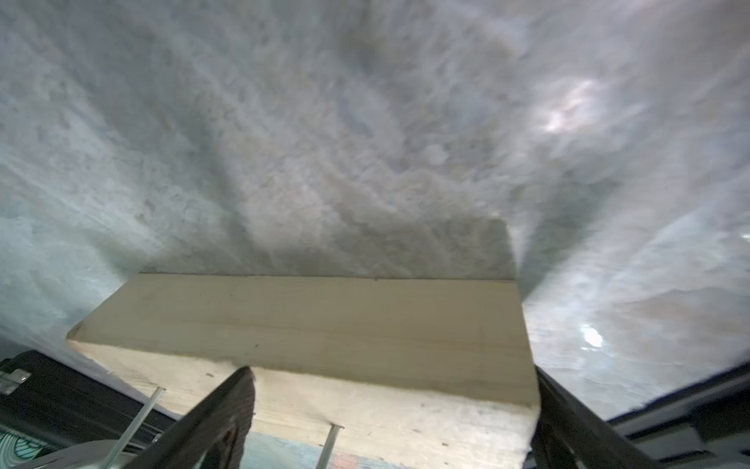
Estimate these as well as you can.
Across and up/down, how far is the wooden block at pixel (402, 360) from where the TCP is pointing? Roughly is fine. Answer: right: 6 millimeters, then up: 17 millimeters
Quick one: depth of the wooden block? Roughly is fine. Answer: 84 millimeters
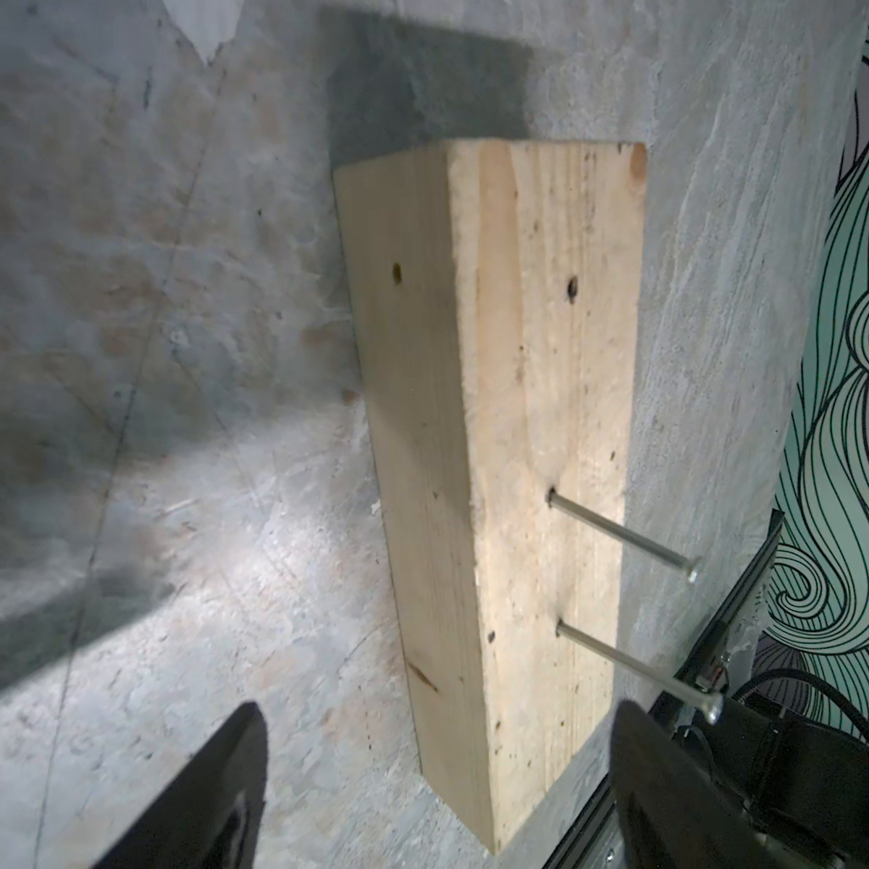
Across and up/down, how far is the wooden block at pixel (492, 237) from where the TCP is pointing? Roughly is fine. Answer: right: 11 millimeters, then up: 78 millimeters
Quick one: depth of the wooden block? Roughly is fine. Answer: 101 millimeters
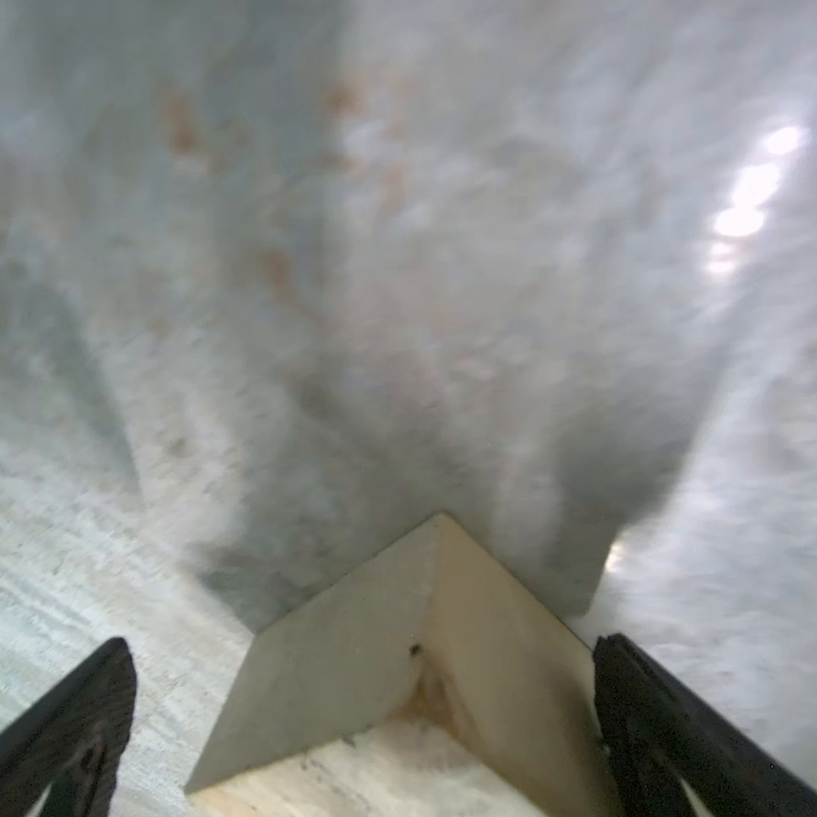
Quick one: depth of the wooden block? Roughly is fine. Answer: 70 millimeters
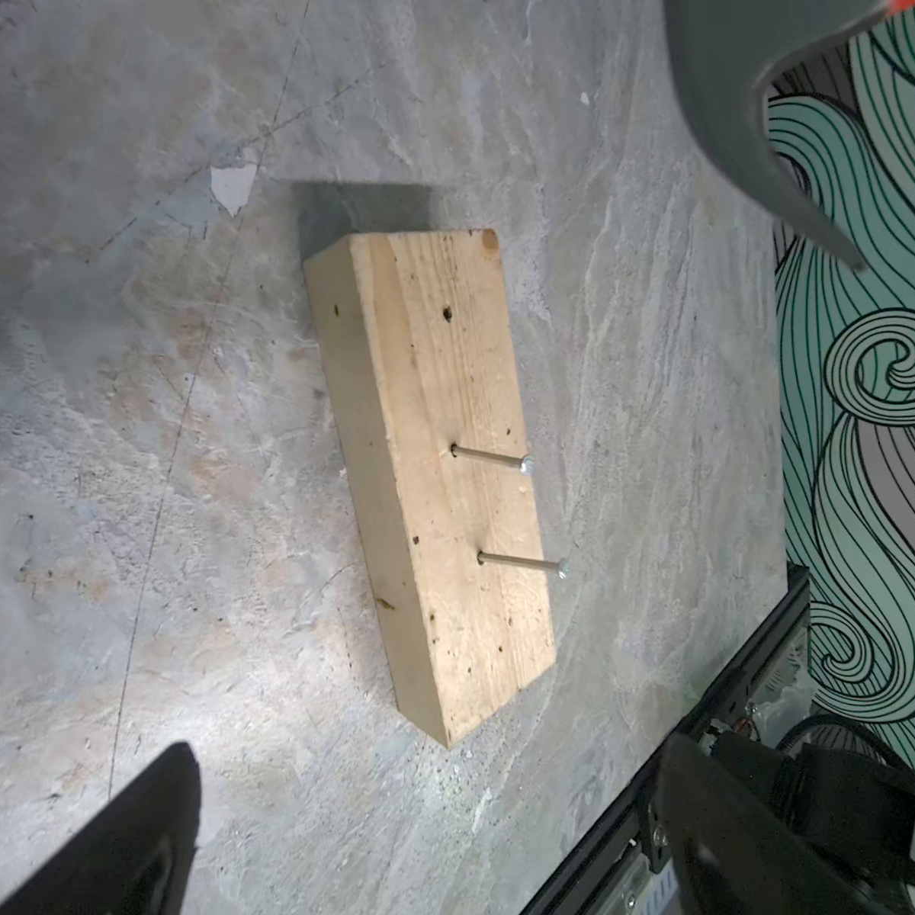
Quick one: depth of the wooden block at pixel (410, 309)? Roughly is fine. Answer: 199 millimeters
